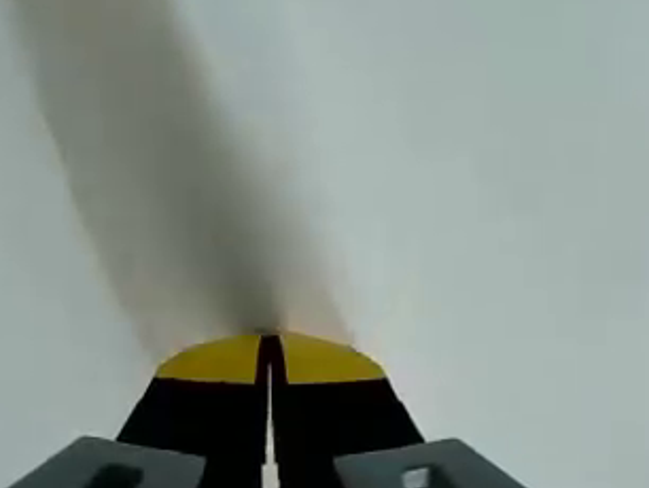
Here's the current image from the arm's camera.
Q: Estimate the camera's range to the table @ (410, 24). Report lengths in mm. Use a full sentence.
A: The table @ (410, 24) is at a depth of 164 mm.
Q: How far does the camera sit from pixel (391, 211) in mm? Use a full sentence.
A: Along the camera's viewing axis, pixel (391, 211) is 163 mm out.
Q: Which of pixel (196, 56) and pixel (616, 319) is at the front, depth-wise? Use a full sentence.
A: In the depth comparison of pixel (196, 56) and pixel (616, 319), the closer one is pixel (196, 56).
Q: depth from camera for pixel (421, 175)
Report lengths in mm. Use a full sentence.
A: The distance from the camera to pixel (421, 175) is 165 mm.
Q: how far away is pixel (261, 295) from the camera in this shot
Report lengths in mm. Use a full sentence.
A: The camera sees pixel (261, 295) at a depth of 158 mm.
